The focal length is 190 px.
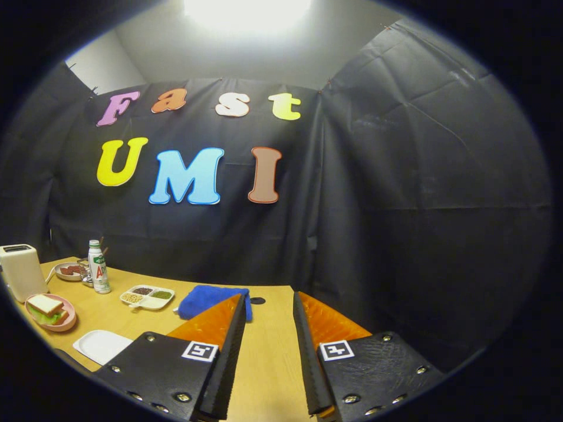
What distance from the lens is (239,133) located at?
928mm

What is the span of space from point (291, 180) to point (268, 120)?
1.410ft

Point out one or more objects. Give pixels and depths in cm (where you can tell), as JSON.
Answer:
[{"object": "bottle", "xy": [98, 267]}, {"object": "bread slice", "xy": [45, 304]}, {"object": "pink plate", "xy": [67, 322]}, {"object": "toaster", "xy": [21, 272]}, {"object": "blue cloth", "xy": [211, 299]}, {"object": "condiment dish", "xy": [147, 297], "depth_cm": 42.5}]

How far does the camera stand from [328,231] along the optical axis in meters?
0.843

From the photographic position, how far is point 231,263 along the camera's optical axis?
0.814 m

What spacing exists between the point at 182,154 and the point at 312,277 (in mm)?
959

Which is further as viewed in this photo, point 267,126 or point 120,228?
point 267,126

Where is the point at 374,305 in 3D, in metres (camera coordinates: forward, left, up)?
(0.596, -0.362, -0.407)

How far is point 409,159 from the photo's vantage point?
0.560m

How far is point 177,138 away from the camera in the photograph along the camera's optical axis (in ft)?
2.767

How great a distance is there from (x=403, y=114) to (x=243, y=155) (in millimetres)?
772

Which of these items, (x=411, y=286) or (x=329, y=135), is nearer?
(x=411, y=286)

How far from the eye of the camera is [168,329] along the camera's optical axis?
321mm

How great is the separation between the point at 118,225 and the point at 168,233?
30.2cm

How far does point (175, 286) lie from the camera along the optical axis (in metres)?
0.578

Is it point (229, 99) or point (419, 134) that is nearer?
point (419, 134)

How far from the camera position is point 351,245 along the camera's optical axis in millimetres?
745

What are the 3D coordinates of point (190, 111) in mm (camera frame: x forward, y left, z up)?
(888, 518, 672)
